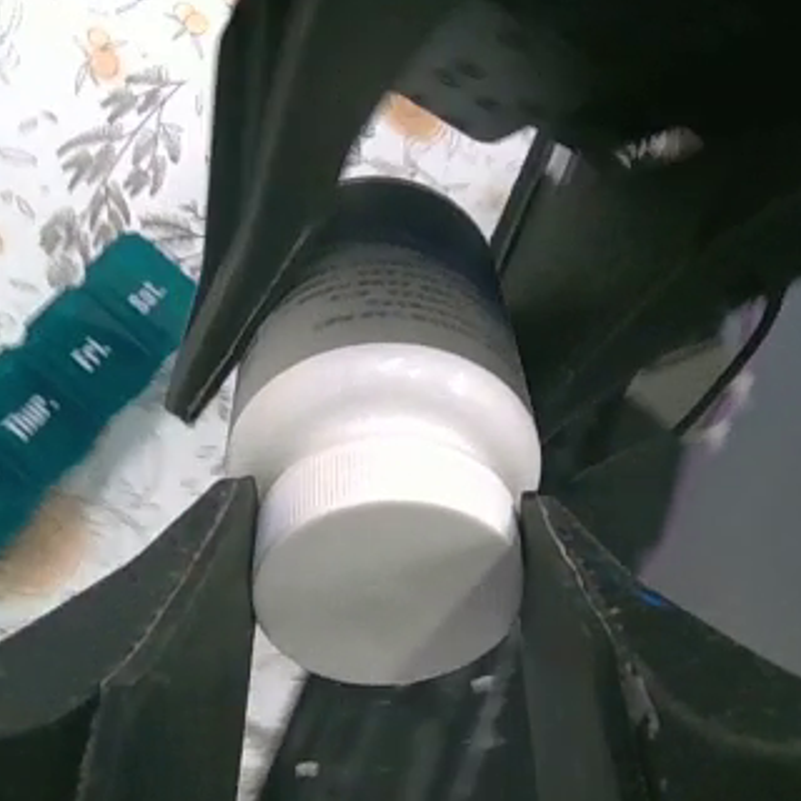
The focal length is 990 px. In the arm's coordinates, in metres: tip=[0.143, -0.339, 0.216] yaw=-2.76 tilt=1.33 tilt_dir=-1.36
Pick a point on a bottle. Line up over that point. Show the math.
Bottle: pixel (384, 434)
Spot straight below the gripper: (391, 513)
Error right in the image ~ -0.010 m
Error up in the image ~ 0.006 m
Image right, in the arm's axes = (cos(yaw), sin(yaw)) = (cos(-2.76), sin(-2.76)) = (-0.928, -0.372)
Image up, in the arm's axes = (-sin(yaw), cos(yaw)) = (0.372, -0.928)
Move = error right * image right + error up * image up = -0.010 * (-0.928, -0.372) + 0.006 * (0.372, -0.928) = (0.012, -0.002) m
New position = tip + move = (0.143, -0.339) + (0.012, -0.002) = (0.155, -0.341) m
Length of the move = sqrt(0.012**2 + (-0.002)**2) = 0.012 m
Lined up already (within 0.02 m)? 0.012 < 0.02, so yes
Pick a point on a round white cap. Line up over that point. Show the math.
Round white cap: pixel (389, 536)
Spot straight below the gripper: (391, 513)
Error right in the image ~ -0.010 m
Error up in the image ~ -0.008 m
Image right, in the arm's axes = (cos(yaw), sin(yaw)) = (cos(-2.76), sin(-2.76)) = (-0.928, -0.372)
Image up, in the arm's axes = (-sin(yaw), cos(yaw)) = (0.372, -0.928)
Move = error right * image right + error up * image up = -0.010 * (-0.928, -0.372) + (-0.008) * (0.372, -0.928) = (0.006, 0.011) m
New position = tip + move = (0.143, -0.339) + (0.006, 0.011) = (0.149, -0.328) m
Length of the move = sqrt(0.006**2 + 0.011**2) = 0.013 m
Lined up already (within 0.02 m)? 0.013 < 0.02, so yes
